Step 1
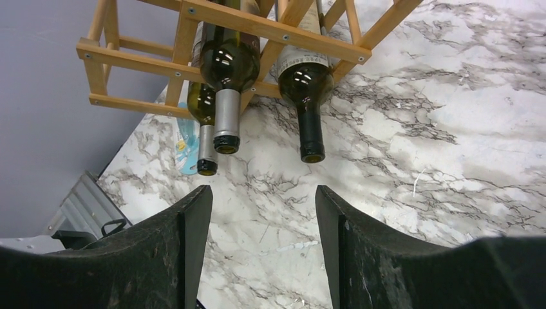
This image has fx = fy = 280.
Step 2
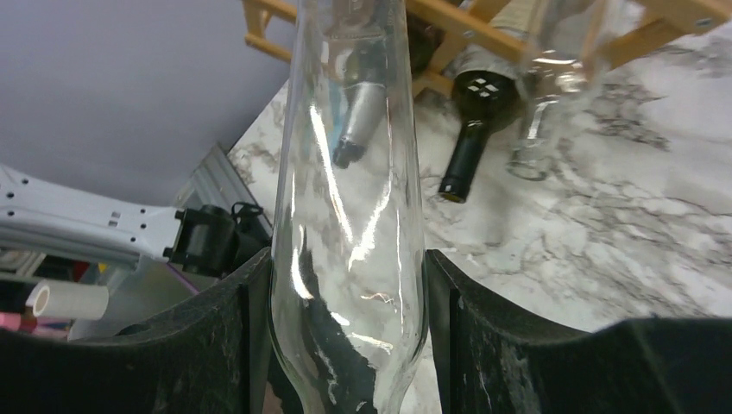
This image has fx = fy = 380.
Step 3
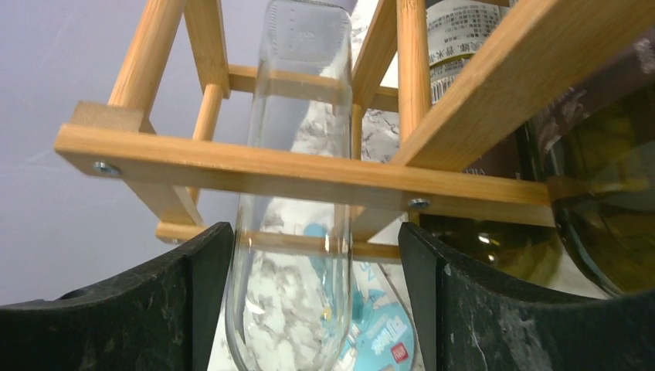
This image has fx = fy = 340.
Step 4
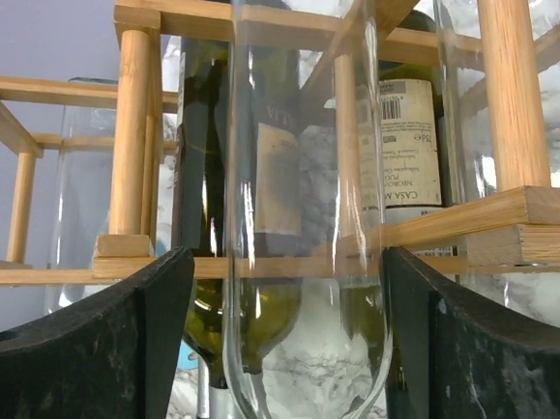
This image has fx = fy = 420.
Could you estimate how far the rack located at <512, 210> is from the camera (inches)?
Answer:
The camera is 3.7 inches from the rack located at <512, 210>.
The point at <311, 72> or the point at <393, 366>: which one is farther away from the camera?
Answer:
The point at <393, 366>, I'd say.
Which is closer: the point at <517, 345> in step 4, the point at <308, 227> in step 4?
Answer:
The closer one is the point at <517, 345> in step 4.
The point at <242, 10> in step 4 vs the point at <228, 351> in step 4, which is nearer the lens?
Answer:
the point at <228, 351> in step 4
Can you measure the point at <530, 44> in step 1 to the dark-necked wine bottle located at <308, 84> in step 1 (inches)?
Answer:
Around 11.8 inches.
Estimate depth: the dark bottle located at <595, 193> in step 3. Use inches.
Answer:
Looks like 3.1 inches.
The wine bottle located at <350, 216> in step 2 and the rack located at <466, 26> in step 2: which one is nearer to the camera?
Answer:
the wine bottle
